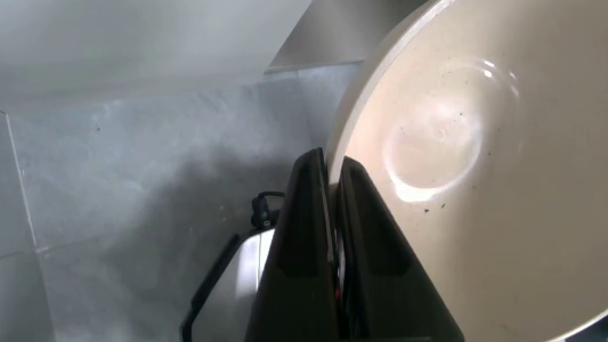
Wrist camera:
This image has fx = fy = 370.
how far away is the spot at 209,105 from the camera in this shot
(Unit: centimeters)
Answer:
~78.3 centimeters
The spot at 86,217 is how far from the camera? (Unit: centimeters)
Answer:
~69.6 centimeters
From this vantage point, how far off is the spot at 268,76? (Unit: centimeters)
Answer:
~82.7 centimeters
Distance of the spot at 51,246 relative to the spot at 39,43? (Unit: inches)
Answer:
~19.1 inches
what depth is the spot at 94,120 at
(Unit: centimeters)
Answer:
~70.7 centimeters
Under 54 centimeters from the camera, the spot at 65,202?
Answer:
No
